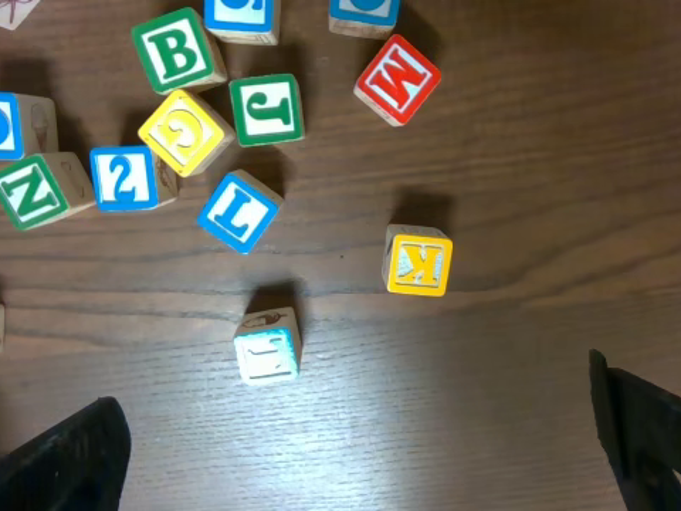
[request] Please verify whether the lens is less than 0.19 m from the spot at pixel [302, 192].
(A) Yes (B) No
[reply] (B)
[request] Tell me: the spot at pixel [380, 156] or the spot at pixel [529, 403], which is nearer the camera?
(A) the spot at pixel [380, 156] (B) the spot at pixel [529, 403]
[reply] (A)
[request] Now determine: the spot at pixel [334, 129] or the spot at pixel [423, 87], which is farther from the camera?
(A) the spot at pixel [423, 87] (B) the spot at pixel [334, 129]
[reply] (B)
[request] Depth reading at the spot at pixel [477, 182]?
(A) 0.253 m (B) 0.159 m (C) 0.403 m
[reply] (A)
[request] is the spot at pixel [27, 98] further away than 0.093 m from cam
(A) Yes (B) No
[reply] (A)
[request] Calculate the distance from the spot at pixel [380, 156] to the spot at pixel [423, 87].
(A) 0.047 m (B) 0.033 m (C) 0.067 m
[reply] (A)
[request] Between the spot at pixel [529, 403] and the spot at pixel [302, 192], how far is it?
(A) 0.192 m (B) 0.378 m
[reply] (A)
